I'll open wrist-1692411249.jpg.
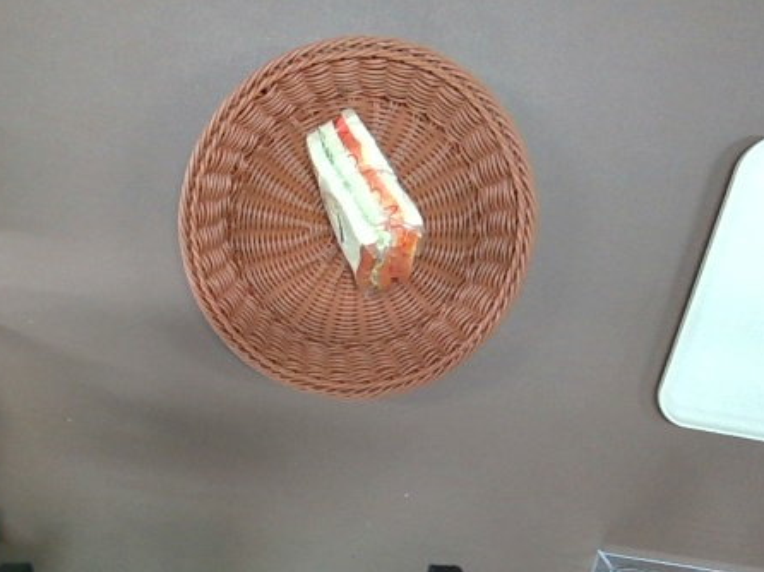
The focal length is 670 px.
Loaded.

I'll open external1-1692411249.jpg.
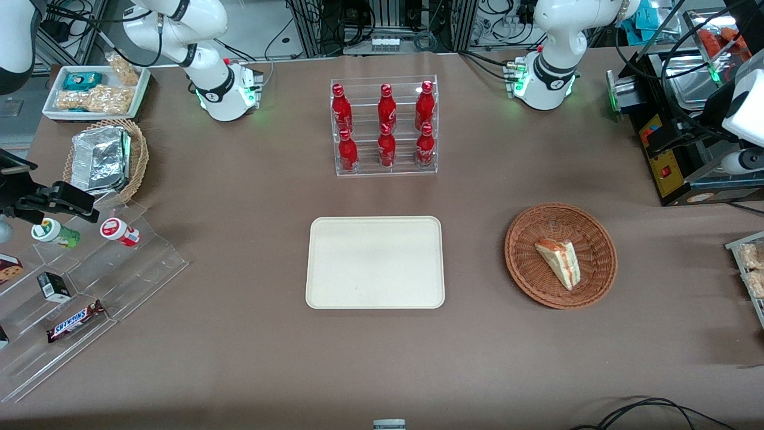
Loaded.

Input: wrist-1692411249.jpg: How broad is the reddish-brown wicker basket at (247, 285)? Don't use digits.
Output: Twenty-nine centimetres
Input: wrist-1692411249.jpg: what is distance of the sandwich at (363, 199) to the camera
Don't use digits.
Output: Forty-nine centimetres
